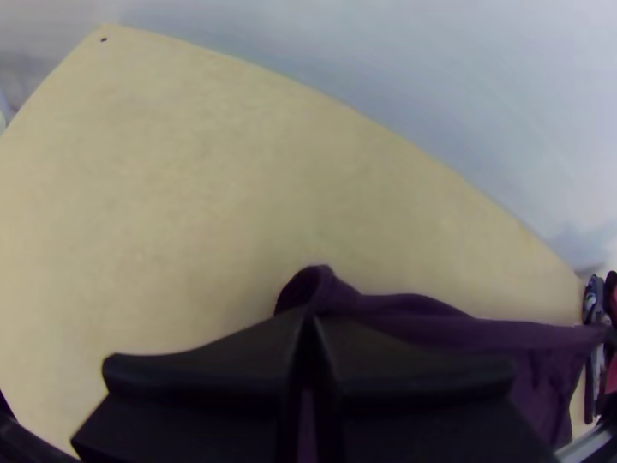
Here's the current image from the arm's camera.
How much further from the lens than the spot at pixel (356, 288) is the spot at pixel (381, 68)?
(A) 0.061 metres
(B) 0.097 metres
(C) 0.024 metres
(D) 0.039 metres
(A)

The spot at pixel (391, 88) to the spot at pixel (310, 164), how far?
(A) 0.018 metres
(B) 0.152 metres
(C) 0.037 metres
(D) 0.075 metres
(B)

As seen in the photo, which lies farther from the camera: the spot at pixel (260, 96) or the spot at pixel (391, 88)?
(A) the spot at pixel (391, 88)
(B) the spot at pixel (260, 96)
(A)

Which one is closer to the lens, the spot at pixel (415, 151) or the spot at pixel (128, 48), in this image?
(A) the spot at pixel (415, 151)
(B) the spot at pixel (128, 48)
(B)

